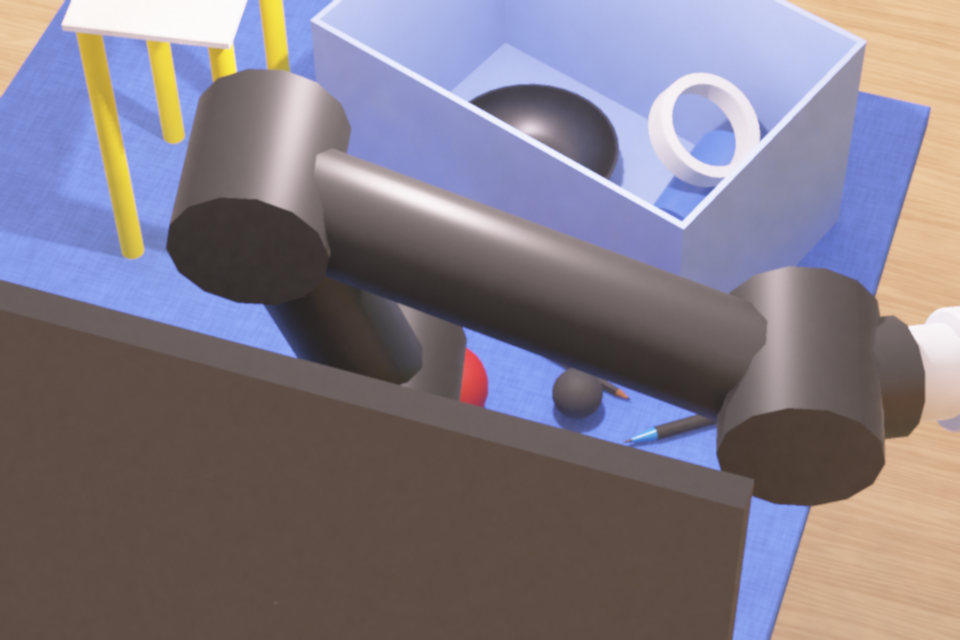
1. please estimate depth for the spot at pixel <394, 157>
A: 1.22m
B: 1.96m
C: 3.15m
B
2. Please tell me the depth of the spot at pixel <851, 286> as seen from the camera.
A: 2.93m
B: 1.51m
C: 0.78m
B
3. Find the distance between the spot at pixel <811, 210> and the camera.
A: 1.98m
B: 0.95m
A
